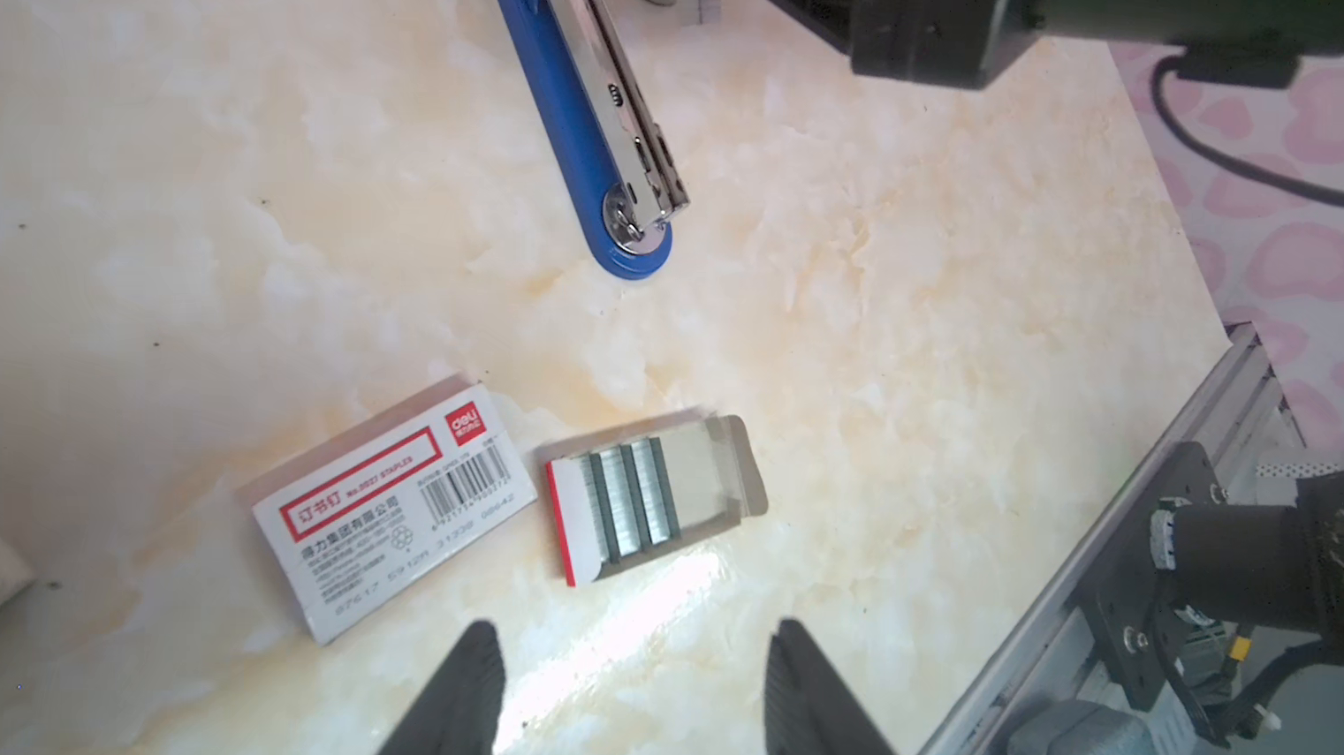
Input: Is the white red-labelled box @ 395,510 less broad than 9 cm?
Output: Yes.
Input: Which direction, right or left, would a robot push the white red-labelled box @ 395,510 to get it to the pale tray @ 722,464?
Output: right
Input: Ignoring horizontal offset, is the stapler down or up from the pale tray @ 722,464 in the frame?
Output: up
Input: To get to the white red-labelled box @ 395,510, what vertical direction in the photo does the stapler need to move in?
Output: down
